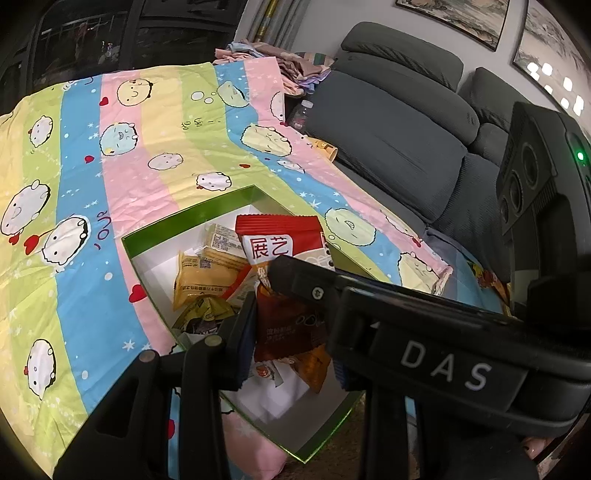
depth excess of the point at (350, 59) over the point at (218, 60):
16.1 centimeters
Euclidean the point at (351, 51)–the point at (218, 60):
60.0 centimeters
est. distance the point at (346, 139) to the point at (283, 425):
75.4 centimeters
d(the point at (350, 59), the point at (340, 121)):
41.8 centimeters
